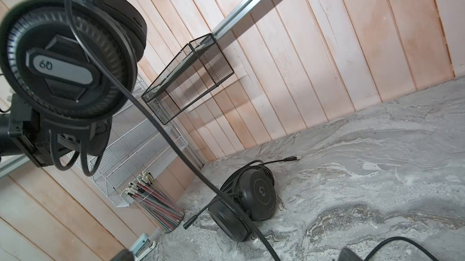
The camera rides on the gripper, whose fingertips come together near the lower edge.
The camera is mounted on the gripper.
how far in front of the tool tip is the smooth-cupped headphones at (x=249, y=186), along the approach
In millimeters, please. 265 mm
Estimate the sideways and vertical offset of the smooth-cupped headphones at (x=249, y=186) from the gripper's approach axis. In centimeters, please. 3.4 cm to the right and 16.9 cm down
